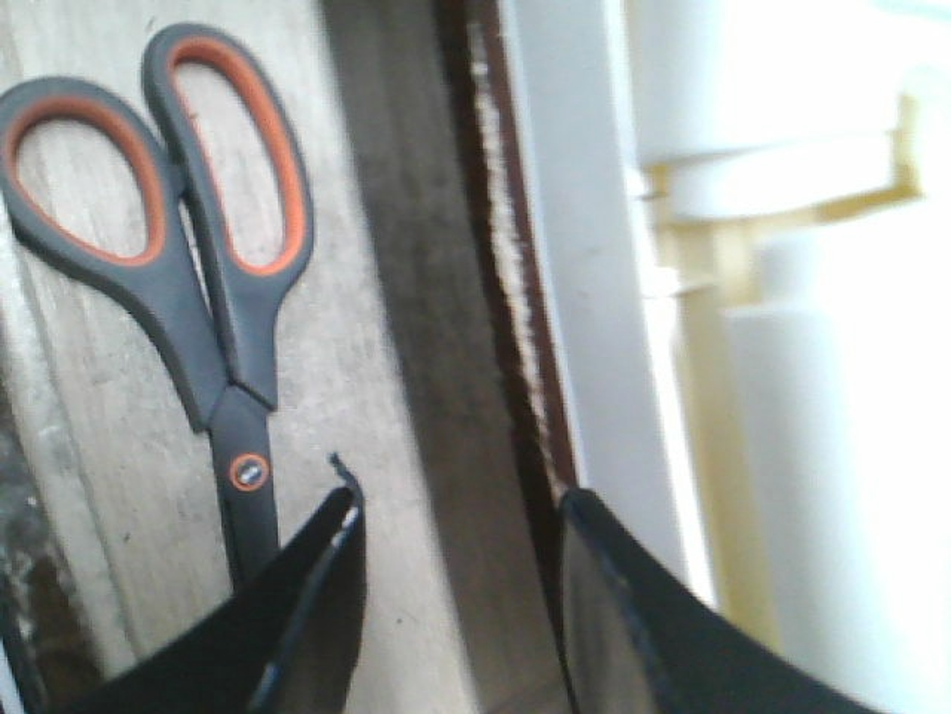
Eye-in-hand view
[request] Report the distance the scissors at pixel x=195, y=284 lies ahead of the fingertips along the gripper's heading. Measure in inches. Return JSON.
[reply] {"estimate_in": 3.9}
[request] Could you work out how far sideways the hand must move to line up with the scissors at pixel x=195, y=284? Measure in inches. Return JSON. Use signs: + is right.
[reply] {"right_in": -3.1}
